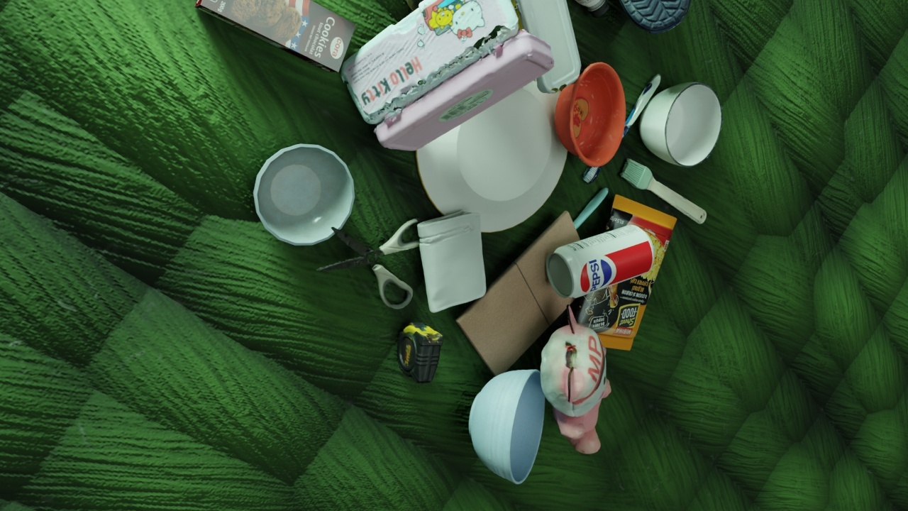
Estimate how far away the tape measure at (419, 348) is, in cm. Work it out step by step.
Edges: (419, 322), (419, 383)
True size: about 7.5 cm
Size in the image = 383 - 322 = 61 px
Focal length: about 650 px
Depth = focal length * true size / size in the image = 650 * 7.5 / 61 = 79.9 cm
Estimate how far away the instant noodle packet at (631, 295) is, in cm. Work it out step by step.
Edges: (650, 207), (604, 345)
True size: about 21.8 cm
Size in the image = sqrt((650 - 604)^2 + (345 - 207)^2) = 145 px
Depth = focal length * true size / size in the image = 650 * 21.8 / 145 = 97.7 cm
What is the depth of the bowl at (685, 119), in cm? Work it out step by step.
Edges: (685, 83), (686, 167)
True size: about 11.9 cm
Size in the image = sqrt((686 - 685)^2 + (167 - 83)^2) = 84 px
Depth = focal length * true size / size in the image = 650 * 11.9 / 84 = 92.1 cm
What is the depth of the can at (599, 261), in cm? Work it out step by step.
Edges: (547, 278), (652, 244)
True size: about 14.8 cm
Size in the image = sqrt((652 - 547)^2 + (278 - 244)^2) = 110 px
Depth = focal length * true size / size in the image = 650 * 14.8 / 110 = 87.5 cm
